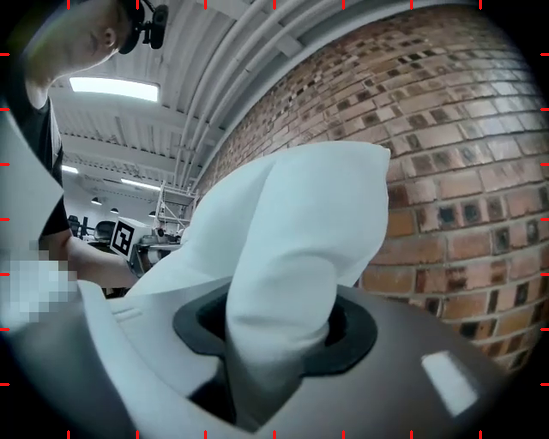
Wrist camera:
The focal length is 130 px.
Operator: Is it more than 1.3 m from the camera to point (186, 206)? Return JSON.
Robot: {"value": true}
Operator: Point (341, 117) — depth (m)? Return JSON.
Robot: {"value_m": 0.35}
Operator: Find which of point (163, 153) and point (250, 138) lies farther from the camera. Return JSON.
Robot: {"value": "point (163, 153)"}
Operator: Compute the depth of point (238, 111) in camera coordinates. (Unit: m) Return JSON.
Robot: {"value_m": 1.33}
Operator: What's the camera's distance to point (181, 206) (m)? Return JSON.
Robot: {"value_m": 2.53}
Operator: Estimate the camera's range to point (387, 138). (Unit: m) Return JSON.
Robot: {"value_m": 0.24}
